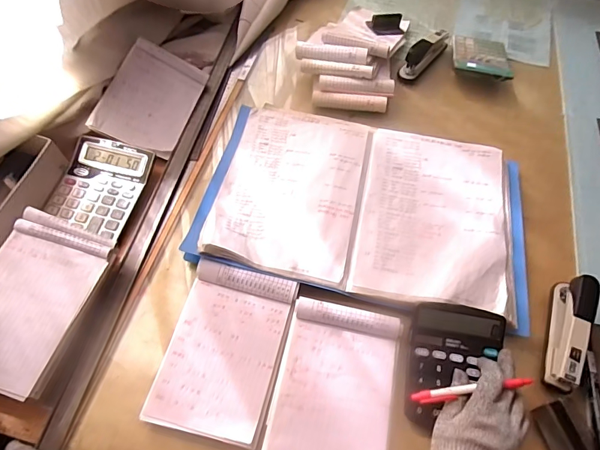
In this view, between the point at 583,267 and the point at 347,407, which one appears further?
the point at 583,267

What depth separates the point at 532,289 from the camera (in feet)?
1.91

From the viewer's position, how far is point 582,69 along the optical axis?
2.703 feet

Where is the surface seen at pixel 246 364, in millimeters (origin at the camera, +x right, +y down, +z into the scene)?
(-66, 173, 502)

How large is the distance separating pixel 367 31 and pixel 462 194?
0.44m

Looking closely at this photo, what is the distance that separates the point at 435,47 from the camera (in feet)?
2.67

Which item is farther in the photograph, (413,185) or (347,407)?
(413,185)

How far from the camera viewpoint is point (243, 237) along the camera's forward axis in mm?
574

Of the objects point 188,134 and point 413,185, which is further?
point 188,134

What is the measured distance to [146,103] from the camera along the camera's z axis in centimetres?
70.2

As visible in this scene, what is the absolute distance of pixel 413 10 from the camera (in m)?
0.93

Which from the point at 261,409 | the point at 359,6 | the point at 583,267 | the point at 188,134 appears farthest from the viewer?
the point at 359,6

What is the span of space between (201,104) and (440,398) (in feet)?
2.01

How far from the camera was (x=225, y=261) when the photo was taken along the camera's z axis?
558 millimetres

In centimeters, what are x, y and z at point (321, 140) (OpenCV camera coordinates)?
(3.6, -14.3, 68.2)

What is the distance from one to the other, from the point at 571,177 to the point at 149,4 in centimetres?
82.7

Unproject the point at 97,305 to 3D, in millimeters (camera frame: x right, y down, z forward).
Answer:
(-271, 108, 542)

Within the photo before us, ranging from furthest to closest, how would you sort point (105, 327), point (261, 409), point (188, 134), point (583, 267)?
point (188, 134) → point (583, 267) → point (105, 327) → point (261, 409)

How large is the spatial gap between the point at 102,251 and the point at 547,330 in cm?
60.3

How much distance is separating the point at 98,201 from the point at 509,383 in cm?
60.7

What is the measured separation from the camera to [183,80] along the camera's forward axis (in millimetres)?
745

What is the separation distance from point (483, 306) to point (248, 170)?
396 mm

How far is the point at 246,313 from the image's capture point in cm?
53.4
